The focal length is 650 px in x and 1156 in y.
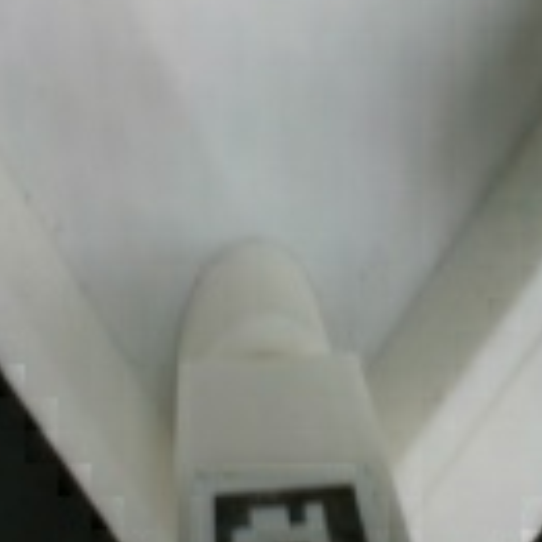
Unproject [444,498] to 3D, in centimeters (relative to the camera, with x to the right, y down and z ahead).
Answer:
(3.4, 2.5, 12.8)

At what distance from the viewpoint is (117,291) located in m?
0.140

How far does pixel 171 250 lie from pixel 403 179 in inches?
2.01

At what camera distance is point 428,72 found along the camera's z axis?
5.49 inches

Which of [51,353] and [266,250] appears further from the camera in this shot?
[266,250]

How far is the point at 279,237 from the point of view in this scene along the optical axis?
0.467 ft

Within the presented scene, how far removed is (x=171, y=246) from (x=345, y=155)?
0.039 meters

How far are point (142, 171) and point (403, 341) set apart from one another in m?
0.060

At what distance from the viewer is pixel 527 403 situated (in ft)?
0.413

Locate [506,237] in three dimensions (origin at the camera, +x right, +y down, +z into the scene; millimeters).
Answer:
(48, -4, 133)

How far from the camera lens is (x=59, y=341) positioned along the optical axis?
4.81 inches

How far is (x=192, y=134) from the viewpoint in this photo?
0.446 feet

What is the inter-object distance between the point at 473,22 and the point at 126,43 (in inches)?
2.81

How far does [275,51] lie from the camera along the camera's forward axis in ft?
0.442

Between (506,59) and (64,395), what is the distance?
0.322 ft

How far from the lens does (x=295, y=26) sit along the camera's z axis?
13.4cm

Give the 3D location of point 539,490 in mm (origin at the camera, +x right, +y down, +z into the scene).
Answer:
(53, 25, 130)

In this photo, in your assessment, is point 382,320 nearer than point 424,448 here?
No

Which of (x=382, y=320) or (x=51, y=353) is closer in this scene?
(x=51, y=353)

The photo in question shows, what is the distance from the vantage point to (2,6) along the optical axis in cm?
12.7

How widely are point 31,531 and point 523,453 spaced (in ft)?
0.352
